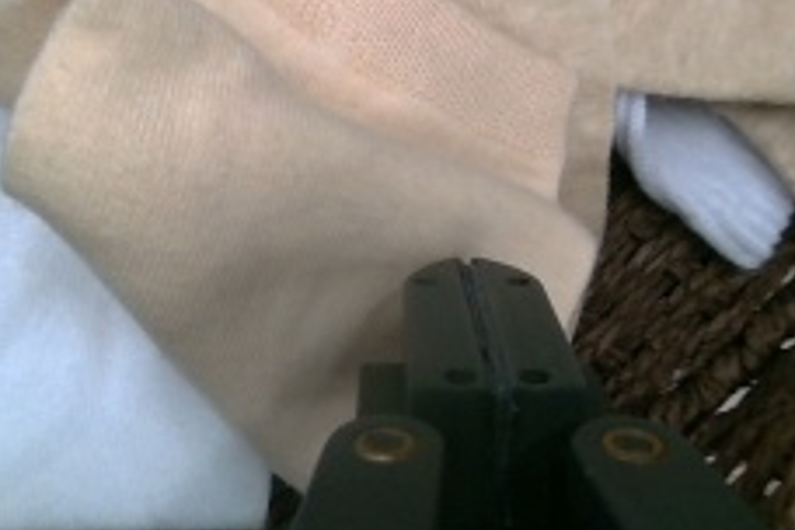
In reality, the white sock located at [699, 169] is 0.02m wide.
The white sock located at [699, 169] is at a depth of 0.15m.
